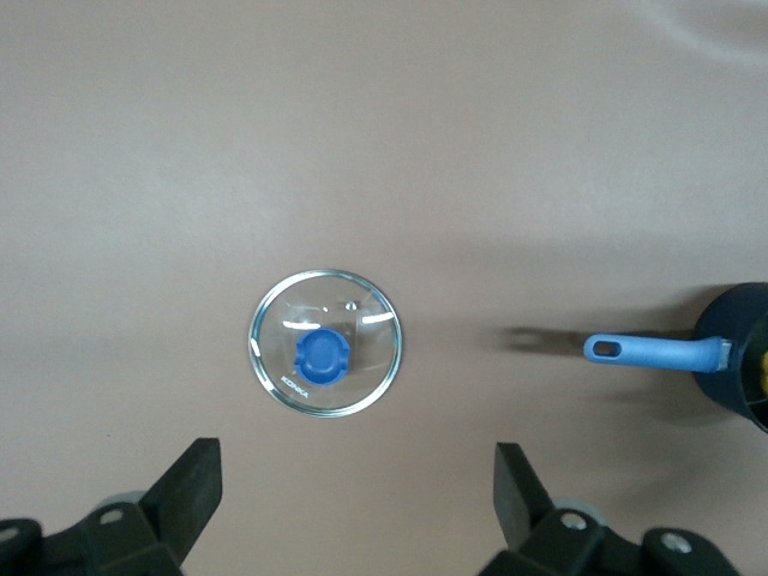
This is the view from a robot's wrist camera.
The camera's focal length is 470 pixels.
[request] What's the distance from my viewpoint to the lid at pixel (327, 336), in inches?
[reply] 19.0 inches
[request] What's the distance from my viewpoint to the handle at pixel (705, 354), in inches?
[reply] 18.3 inches
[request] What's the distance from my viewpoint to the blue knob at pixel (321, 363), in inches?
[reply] 19.1 inches
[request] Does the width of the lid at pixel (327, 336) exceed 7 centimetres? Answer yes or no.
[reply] yes
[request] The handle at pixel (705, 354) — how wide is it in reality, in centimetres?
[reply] 2.8 centimetres
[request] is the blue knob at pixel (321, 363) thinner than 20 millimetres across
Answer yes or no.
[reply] no
